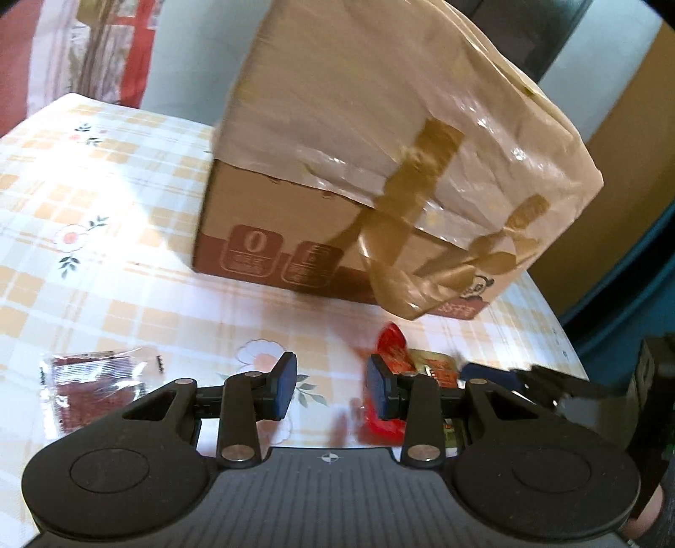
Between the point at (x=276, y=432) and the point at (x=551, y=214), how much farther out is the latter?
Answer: The point at (x=551, y=214) sits 4.5 centimetres further back.
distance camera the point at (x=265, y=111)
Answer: Roughly 13.6 centimetres.
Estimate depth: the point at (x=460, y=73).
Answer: That's 12.5 centimetres.
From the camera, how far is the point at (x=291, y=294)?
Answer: I'd estimate 24.2 centimetres.
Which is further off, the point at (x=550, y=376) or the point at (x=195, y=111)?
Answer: Looks like the point at (x=195, y=111).
